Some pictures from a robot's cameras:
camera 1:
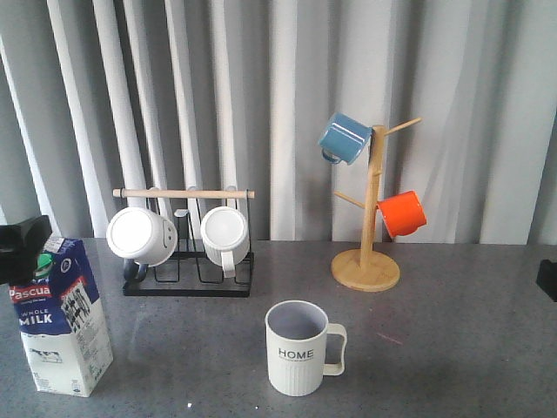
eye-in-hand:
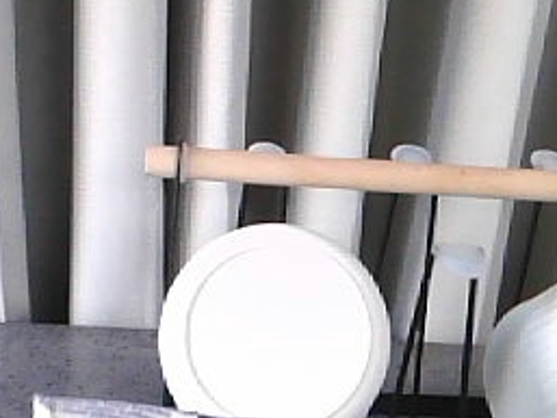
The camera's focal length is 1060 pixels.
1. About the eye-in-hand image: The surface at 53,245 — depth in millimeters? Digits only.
650
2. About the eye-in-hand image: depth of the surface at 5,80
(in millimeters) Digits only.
577
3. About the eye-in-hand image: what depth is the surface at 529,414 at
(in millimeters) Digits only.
444
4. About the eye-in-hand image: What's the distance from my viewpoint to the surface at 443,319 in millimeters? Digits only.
622
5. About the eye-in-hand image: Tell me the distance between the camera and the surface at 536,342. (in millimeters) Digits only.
434
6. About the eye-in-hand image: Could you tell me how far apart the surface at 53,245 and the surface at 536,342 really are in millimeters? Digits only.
327
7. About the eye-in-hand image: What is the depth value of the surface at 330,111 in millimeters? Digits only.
577
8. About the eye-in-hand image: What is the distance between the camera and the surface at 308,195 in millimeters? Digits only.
582
